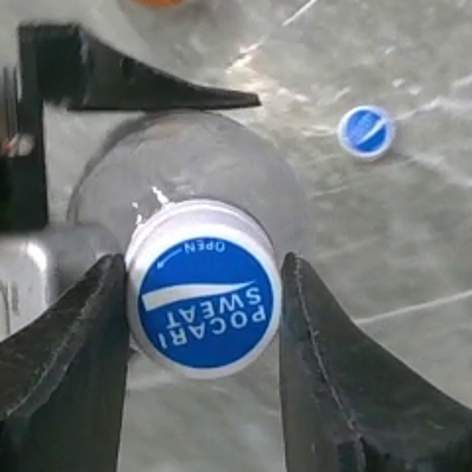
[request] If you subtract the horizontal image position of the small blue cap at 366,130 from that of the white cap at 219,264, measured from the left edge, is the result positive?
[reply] no
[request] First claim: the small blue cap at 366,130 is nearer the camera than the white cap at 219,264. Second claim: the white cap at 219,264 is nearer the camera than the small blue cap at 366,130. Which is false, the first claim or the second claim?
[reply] the first claim
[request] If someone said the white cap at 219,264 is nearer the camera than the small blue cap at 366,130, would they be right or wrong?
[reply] right
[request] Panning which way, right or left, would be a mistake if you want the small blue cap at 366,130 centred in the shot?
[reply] left
